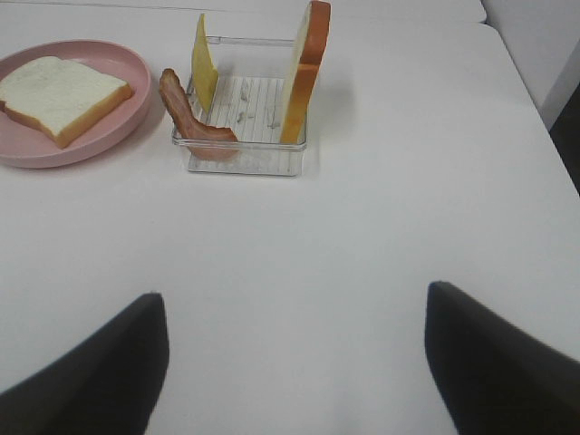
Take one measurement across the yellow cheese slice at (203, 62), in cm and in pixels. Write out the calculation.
Actual span ~ 9.6 cm
Edges: (198, 21), (209, 108)
Span in the image = sqrt((209 - 198)**2 + (108 - 21)**2) = 88 px
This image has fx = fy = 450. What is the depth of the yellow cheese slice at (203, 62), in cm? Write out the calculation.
Distance = focal length * actual span / span in the image = 450 * 9.6 / 88 = 49.1 cm
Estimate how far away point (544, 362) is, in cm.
7.9
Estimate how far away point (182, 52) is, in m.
0.616
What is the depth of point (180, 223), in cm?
43.5
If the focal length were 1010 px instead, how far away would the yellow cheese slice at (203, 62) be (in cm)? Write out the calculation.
Distance = focal length * actual span / span in the image = 1010 * 9.6 / 88 = 110.2 cm
